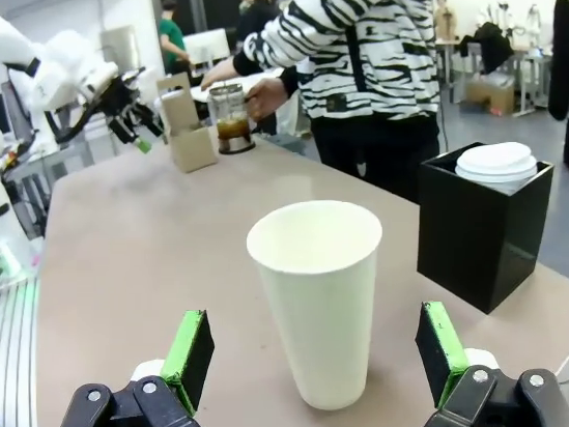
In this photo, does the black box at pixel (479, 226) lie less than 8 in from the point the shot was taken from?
nope
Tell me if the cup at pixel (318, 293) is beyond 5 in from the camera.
yep
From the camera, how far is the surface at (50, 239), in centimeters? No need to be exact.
roughly 67 cm
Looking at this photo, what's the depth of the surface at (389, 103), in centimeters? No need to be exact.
roughly 73 cm
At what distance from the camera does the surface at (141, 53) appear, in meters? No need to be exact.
roughly 5.94 m
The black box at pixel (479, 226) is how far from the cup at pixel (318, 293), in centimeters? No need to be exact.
roughly 21 cm
